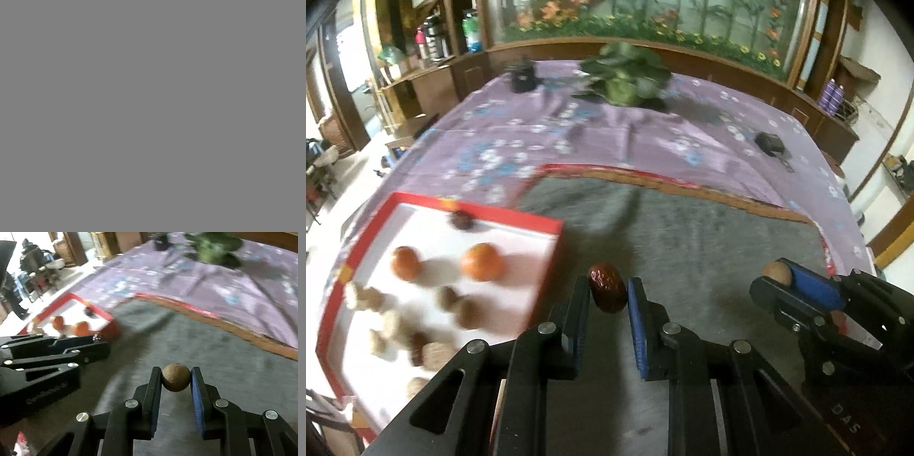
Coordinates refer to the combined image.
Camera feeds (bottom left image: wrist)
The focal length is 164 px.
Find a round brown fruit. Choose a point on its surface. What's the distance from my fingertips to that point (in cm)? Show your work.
Where the fingertips would meet: at (174, 376), depth ~ 12.9 cm
Round brown fruit: at (176, 378), depth ~ 10.9 cm
Forward = object depth - fingertip depth = 10.9 - 12.9 = -2.0 cm
Right of the fingertips ~ 0.1 cm
Down from the fingertips ~ -0.4 cm
Distance = sqrt(forward**2 + right**2 + down**2) = sqrt((-2.0)**2 + 0.1**2 + (-0.4)**2) = 2.0 cm
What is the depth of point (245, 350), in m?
0.201
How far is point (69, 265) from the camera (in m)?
3.315
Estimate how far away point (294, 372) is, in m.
0.160
